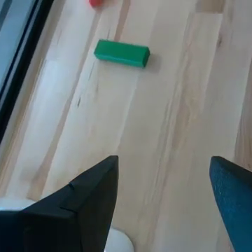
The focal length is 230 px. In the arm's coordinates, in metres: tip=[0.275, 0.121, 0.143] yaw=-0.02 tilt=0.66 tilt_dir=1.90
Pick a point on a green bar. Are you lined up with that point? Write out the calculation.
Green bar: at (122, 53)
Spot straight below the gripper: (194, 180)
Offset right in the image ≈ -0.084 m
Offset up in the image ≈ 0.166 m
Image right, in the arm's axes = (cos(yaw), sin(yaw)) = (cos(-0.02), sin(-0.02)) = (1.000, -0.020)
Image up, in the arm's axes = (-sin(yaw), cos(yaw)) = (0.020, 1.000)
Move = offset right × image right + offset up × image up = -0.084 × (1.000, -0.020) + 0.166 × (0.020, 1.000) = (-0.081, 0.168) m
New position = tip + move = (0.275, 0.121) + (-0.081, 0.168) = (0.194, 0.289) m
Length of the move = √((-0.081)² + 0.168²) = 0.187 m
Lined up (within 0.02 m)? 0.187 ≥ 0.02, so no
